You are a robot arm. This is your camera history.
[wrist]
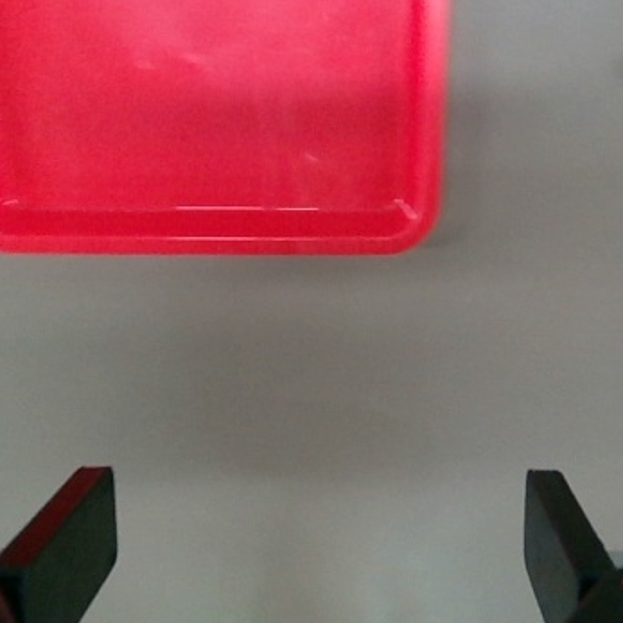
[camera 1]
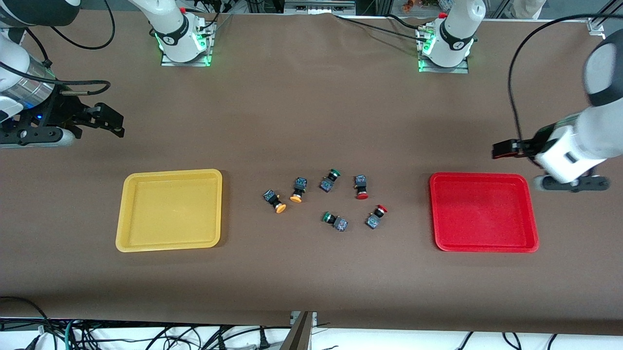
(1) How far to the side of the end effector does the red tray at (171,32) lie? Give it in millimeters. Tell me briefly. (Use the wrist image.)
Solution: Should be 120 mm left.
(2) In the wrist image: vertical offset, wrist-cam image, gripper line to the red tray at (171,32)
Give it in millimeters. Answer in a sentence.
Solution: Jog 161 mm up.
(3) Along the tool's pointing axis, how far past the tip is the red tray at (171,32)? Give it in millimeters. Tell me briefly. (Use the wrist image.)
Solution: Approximately 313 mm.
